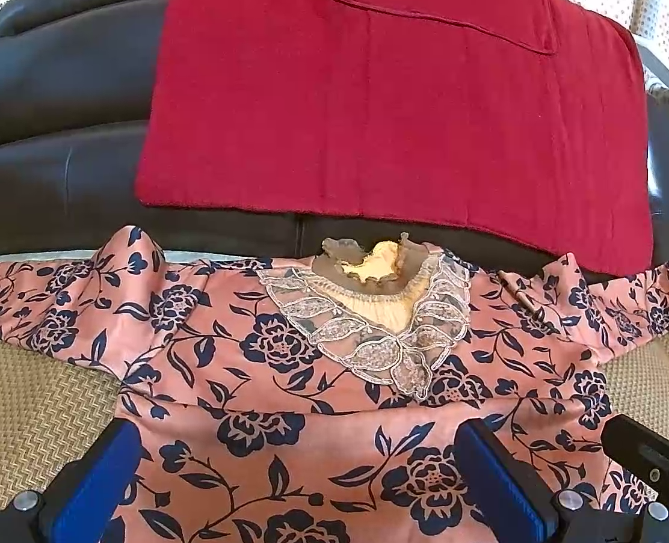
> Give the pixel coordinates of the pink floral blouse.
x=297, y=443
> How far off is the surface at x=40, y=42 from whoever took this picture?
41.2 centimetres
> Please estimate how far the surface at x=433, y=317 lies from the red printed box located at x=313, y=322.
red printed box not visible
